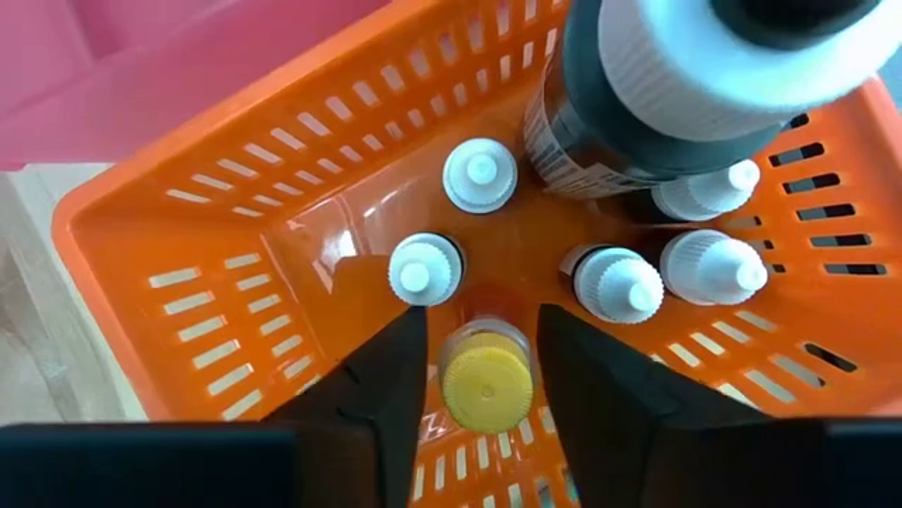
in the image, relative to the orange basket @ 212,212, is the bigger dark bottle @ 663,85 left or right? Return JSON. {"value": "right"}
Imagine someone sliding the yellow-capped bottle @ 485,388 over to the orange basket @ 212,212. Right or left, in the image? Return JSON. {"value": "left"}
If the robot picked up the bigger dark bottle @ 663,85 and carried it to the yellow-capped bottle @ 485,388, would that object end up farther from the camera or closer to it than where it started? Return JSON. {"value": "farther"}
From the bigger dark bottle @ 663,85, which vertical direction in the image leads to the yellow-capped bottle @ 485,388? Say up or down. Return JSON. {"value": "down"}
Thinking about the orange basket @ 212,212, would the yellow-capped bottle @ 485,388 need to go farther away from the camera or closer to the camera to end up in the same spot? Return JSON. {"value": "farther"}
